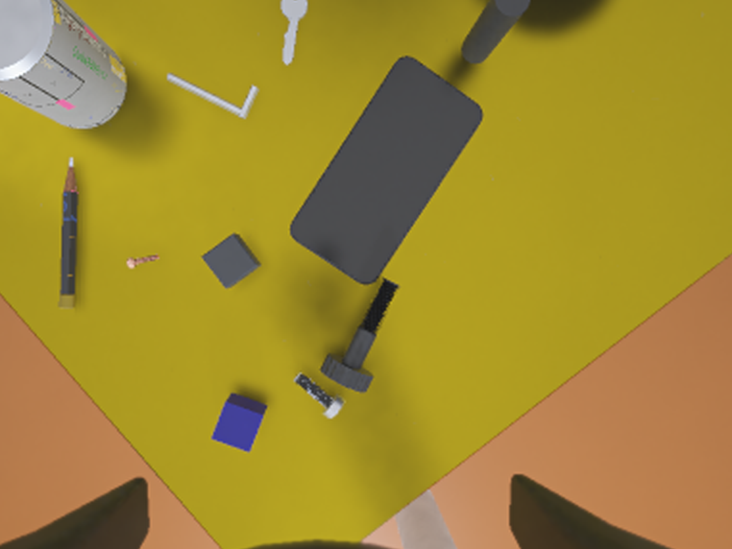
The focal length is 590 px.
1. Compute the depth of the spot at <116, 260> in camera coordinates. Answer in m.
0.438 meters
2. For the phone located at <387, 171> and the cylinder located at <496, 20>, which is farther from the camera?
the phone
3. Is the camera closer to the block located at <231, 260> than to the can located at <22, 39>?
no
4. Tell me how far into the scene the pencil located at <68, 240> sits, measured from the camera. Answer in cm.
42.6 centimeters
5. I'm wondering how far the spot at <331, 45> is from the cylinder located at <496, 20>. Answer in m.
0.127 meters
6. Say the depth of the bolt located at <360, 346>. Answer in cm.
42.5 centimeters
